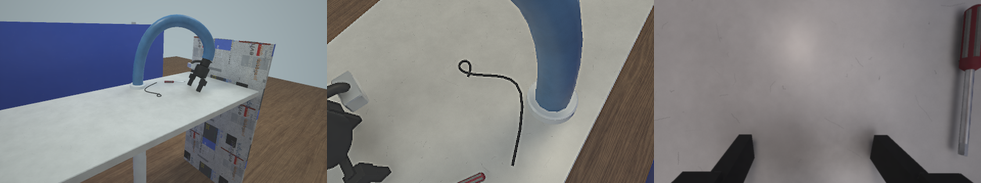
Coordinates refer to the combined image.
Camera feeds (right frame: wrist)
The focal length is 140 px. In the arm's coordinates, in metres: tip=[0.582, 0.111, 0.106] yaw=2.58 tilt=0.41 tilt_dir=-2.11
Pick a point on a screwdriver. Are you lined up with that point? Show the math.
Screwdriver: at (970, 64)
Where the gripper would land: (811, 144)
Gap right in the image ≈ 0.134 m
Gap up in the image ≈ 0.070 m
Image right, in the arm's axes = (cos(yaw), sin(yaw)) = (cos(2.58), sin(2.58)) = (-0.846, 0.533)
Image up, in the arm's axes = (-sin(yaw), cos(yaw)) = (-0.533, -0.846)
Move = gap right · image right + gap up · image up = 0.134 · (-0.846, 0.533) + 0.070 · (-0.533, -0.846) = (-0.151, 0.012) m
New position = tip + move = (0.582, 0.111) + (-0.151, 0.012) = (0.431, 0.123) m
Distance to move = √((-0.151)² + 0.012²) = 0.151 m
Lined up (within 0.02 m)? 0.151 ≥ 0.02, so no
